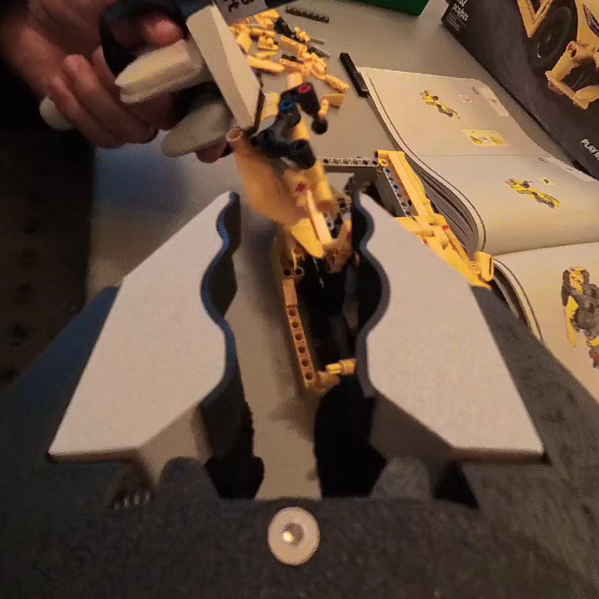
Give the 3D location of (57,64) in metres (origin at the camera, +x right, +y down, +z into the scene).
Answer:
(-0.142, -0.139, 0.233)

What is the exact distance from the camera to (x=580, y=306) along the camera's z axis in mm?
318

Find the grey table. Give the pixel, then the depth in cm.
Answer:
(145, 184), 29.1 cm

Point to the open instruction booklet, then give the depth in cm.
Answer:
(508, 173), 38.6 cm

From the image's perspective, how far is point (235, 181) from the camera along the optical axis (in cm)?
31.6

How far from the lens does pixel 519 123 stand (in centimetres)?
48.7

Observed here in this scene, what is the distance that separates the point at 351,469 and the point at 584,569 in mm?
190

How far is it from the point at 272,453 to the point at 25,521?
18.2 cm

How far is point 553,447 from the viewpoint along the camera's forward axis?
66mm

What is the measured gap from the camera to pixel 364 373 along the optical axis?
0.076 metres

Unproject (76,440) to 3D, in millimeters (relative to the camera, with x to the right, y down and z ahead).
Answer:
(-33, 20, 67)

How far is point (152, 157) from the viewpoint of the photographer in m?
0.305

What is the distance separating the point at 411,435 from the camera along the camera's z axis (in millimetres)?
70

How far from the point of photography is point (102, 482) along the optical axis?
2.47 inches
